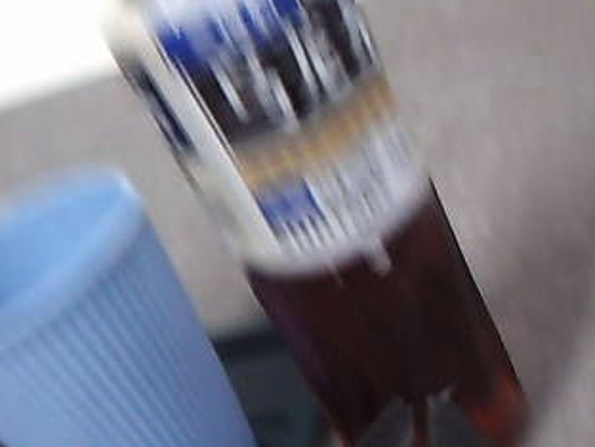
[request] Does the spot at pixel x=559, y=239 fall at a range of less than 190 millimeters from the camera? Reply YES or NO.
[reply] NO
[request] Find the depth of the spot at pixel x=239, y=386.
[reply] Roughly 358 millimeters
[request] Depth to the spot at pixel x=273, y=134, please.
[reply] Roughly 210 millimeters
